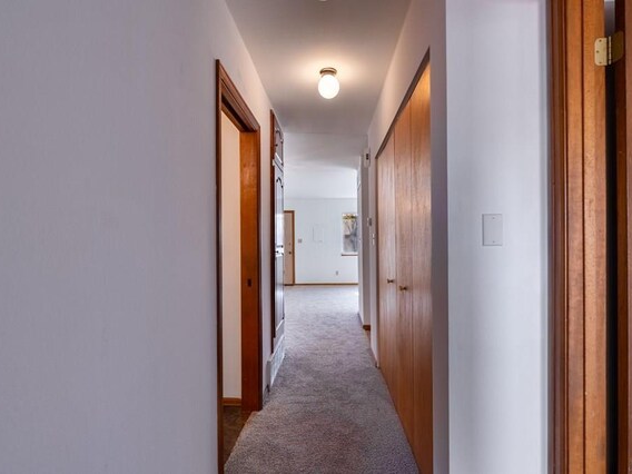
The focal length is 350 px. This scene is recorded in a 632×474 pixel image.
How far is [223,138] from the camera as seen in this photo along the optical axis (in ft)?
8.52

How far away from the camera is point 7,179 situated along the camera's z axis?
588mm

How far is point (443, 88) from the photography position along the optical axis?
125 cm

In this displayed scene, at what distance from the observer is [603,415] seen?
108 centimetres

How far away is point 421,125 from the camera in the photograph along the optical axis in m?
1.66

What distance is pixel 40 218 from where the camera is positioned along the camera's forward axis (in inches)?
25.6

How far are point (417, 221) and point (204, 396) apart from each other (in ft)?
4.12

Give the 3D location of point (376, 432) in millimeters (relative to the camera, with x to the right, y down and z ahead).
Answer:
(391, 1251, 2226)

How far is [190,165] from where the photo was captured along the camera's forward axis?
135 centimetres

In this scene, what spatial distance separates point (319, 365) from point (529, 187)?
2.76 meters

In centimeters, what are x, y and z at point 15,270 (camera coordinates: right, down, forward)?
(-51, 6, 60)

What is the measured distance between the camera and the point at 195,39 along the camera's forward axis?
4.57 ft

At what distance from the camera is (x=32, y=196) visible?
0.63 metres

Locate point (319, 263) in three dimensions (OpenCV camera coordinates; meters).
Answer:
(0.12, 0.72, 9.58)

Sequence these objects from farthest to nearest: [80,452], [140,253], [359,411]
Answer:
[359,411] > [140,253] > [80,452]

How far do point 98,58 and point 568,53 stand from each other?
135 cm

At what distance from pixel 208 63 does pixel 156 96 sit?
0.58 meters

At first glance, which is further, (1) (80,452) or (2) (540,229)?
(2) (540,229)

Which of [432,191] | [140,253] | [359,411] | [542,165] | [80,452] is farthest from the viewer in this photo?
[359,411]

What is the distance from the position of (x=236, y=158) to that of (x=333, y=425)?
198 cm

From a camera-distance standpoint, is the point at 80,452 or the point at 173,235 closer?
the point at 80,452

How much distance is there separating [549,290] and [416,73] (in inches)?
44.5
